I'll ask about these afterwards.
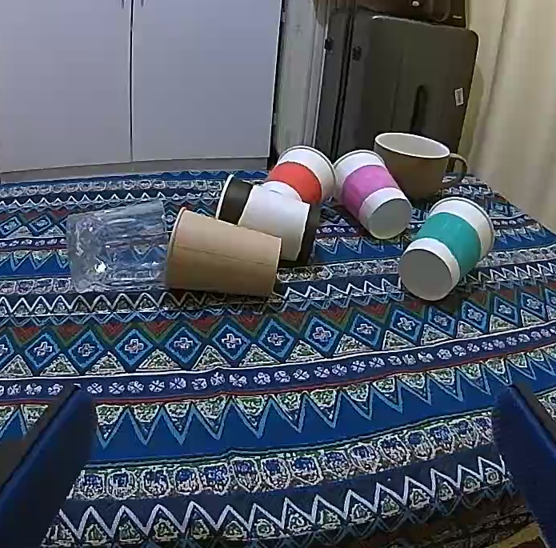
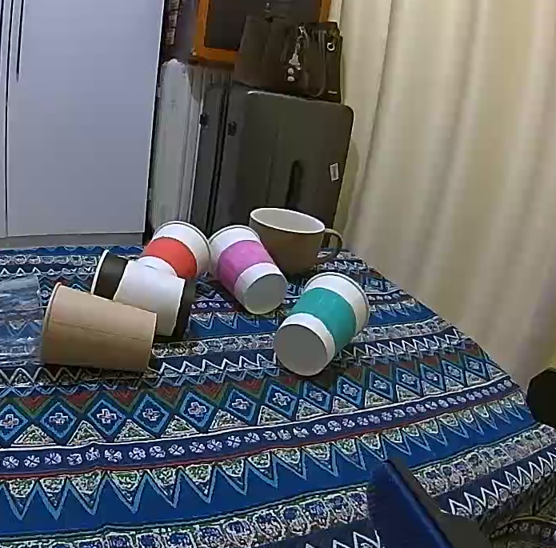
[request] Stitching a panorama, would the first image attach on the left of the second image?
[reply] yes
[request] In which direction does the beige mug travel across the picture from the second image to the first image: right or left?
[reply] right
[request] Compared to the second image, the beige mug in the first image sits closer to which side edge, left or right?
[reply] right
